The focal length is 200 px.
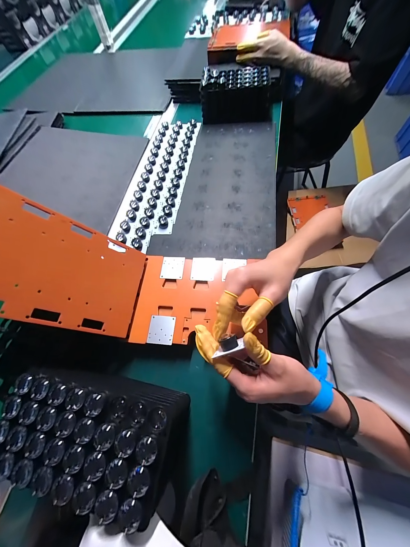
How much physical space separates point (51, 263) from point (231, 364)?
283mm

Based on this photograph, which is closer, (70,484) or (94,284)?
(70,484)

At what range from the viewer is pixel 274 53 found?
562mm

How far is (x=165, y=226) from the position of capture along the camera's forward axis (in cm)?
47.3

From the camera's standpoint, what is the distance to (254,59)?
575mm

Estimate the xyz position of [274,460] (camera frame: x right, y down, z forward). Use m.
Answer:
(0.150, 0.407, 0.440)

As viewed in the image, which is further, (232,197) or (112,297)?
(232,197)

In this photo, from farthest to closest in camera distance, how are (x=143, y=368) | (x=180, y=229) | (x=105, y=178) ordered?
(x=105, y=178) > (x=180, y=229) > (x=143, y=368)

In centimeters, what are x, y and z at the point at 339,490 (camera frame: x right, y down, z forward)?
(25.7, 41.2, 38.4)

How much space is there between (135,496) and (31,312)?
0.773 feet

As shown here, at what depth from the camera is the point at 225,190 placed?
505 mm

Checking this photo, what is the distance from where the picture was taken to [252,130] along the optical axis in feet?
1.89

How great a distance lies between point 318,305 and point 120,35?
1433mm

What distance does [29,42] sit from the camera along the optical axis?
3.326ft

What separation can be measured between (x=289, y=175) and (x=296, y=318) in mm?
983

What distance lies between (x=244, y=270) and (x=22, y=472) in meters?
0.31

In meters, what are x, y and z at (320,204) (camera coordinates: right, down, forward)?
(0.474, -0.284, 0.831)

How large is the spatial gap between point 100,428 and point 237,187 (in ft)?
1.69

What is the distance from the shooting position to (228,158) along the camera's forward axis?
0.55m

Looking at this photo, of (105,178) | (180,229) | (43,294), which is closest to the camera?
(43,294)

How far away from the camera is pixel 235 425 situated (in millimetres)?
308

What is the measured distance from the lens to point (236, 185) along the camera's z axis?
508 millimetres

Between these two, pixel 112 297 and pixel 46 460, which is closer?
pixel 46 460
